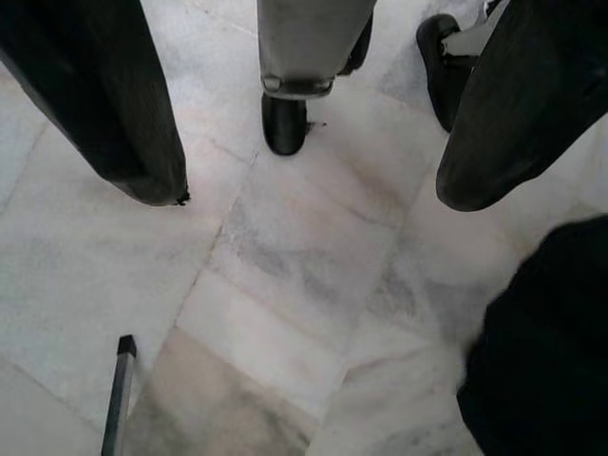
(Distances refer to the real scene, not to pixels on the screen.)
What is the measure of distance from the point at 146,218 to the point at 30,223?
17.7 cm

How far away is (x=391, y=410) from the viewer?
64.3cm

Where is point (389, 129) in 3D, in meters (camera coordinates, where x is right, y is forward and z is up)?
(0.135, 0.593, 0.164)

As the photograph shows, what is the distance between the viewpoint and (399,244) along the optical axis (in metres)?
0.62

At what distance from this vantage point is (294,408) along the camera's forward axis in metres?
0.63

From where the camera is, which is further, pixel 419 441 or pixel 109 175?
pixel 419 441

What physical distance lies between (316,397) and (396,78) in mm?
534

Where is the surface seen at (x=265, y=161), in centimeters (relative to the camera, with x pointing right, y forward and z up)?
(-5.8, 59.0, 11.2)

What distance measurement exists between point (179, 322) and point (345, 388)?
29.6 centimetres

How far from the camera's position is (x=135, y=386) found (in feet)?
1.99

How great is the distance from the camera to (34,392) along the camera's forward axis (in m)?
0.60

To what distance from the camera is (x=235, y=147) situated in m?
0.58

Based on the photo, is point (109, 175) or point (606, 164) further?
point (606, 164)

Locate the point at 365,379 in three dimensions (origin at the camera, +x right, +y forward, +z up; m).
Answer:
(0.105, 0.635, -0.245)

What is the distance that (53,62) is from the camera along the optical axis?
0.198ft

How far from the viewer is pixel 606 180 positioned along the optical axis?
0.62 m

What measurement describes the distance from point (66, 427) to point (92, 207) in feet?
1.19

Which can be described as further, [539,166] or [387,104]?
[387,104]

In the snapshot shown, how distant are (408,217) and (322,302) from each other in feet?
0.65

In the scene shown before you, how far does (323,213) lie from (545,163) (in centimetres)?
52.8

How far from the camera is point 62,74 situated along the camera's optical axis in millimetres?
62
